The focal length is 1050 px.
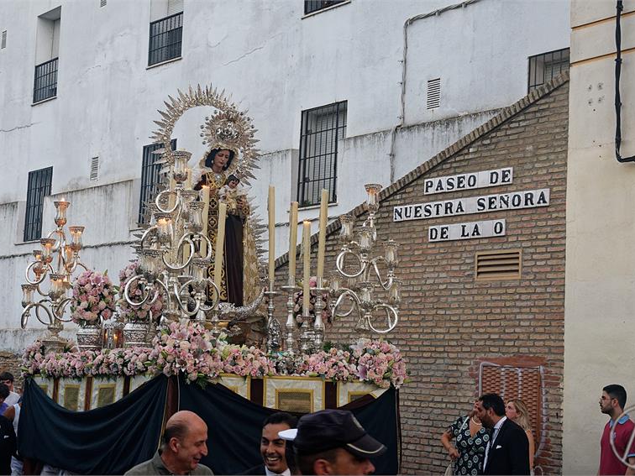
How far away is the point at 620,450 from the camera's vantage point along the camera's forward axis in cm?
911

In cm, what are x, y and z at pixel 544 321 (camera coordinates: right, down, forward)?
(255, 94, 1178)

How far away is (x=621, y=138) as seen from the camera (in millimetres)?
11010

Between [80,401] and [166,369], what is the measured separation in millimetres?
1587

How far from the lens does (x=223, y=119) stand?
11663 mm

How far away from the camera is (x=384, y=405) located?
10446 millimetres

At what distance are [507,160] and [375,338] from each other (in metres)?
3.07

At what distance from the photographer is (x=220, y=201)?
11.0m

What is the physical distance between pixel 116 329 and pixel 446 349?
4260mm

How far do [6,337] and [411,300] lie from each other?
14.4 m

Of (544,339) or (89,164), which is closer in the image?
(544,339)

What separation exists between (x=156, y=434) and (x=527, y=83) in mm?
8350

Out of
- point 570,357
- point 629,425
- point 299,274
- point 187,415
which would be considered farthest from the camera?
point 299,274

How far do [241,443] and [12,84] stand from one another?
761 inches

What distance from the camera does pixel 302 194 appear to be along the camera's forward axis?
18594 millimetres

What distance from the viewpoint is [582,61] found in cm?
1163

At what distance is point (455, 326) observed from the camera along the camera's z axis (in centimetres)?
1277

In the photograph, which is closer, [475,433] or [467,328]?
[475,433]

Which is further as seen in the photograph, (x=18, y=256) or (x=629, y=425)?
(x=18, y=256)

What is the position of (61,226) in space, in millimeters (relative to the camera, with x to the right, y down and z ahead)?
(-2767, -127, 11334)

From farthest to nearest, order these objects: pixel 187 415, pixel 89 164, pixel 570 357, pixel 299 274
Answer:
1. pixel 89 164
2. pixel 299 274
3. pixel 570 357
4. pixel 187 415

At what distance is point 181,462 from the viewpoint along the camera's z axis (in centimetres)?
566

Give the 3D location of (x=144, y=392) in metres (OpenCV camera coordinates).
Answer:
(-1.58, 1.41, 9.58)
